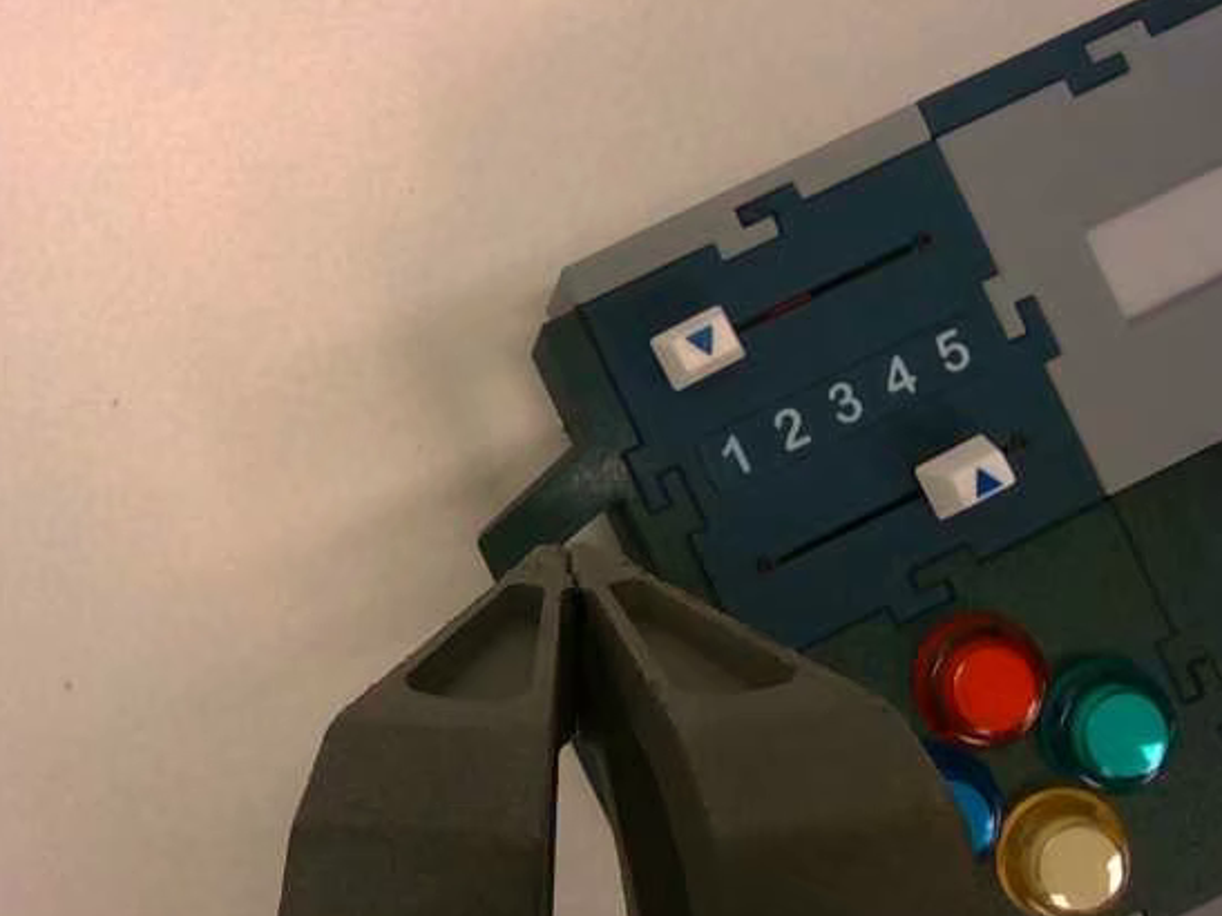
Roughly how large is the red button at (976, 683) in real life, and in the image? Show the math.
Actual size ≈ 3.2 cm
Edge pixels: (960, 742), (996, 615)
Size in pixels = √((996 - 960)² + (742 - 615)²) = 132 px
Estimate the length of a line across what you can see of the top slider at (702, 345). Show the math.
Actual size ≈ 1.8 cm
Edge pixels: (661, 366), (733, 330)
Size in pixels = √((733 - 661)² + (366 - 330)²) = 80 px
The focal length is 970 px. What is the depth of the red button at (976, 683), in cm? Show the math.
Depth = focal length × actual size / size in pixels = 970 × 3.2 / 132 = 23.5 cm
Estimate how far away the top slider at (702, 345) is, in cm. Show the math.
Depth = focal length × actual size / size in pixels = 970 × 1.8 / 80 = 21.8 cm
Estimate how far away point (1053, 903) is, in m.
0.23
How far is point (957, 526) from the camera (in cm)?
23.7
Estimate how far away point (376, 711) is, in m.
0.09
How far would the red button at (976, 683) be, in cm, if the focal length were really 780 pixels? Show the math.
Depth = focal length × actual size / size in pixels = 780 × 3.2 / 132 = 18.9 cm
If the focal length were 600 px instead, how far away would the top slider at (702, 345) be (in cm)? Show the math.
Depth = focal length × actual size / size in pixels = 600 × 1.8 / 80 = 13.5 cm
